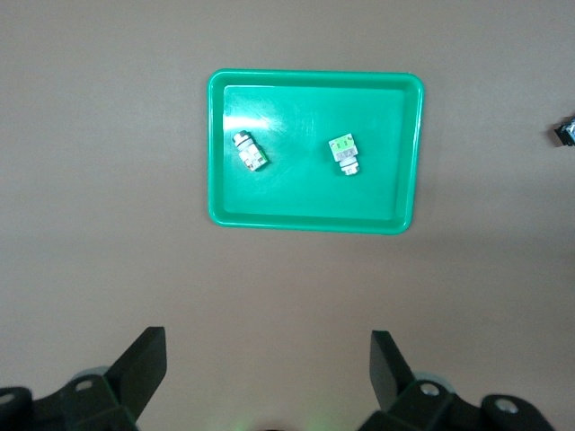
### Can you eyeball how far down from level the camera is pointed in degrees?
79

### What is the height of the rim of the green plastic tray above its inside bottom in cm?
2.4

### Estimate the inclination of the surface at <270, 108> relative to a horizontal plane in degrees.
1

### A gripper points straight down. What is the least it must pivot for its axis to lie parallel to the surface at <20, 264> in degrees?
90

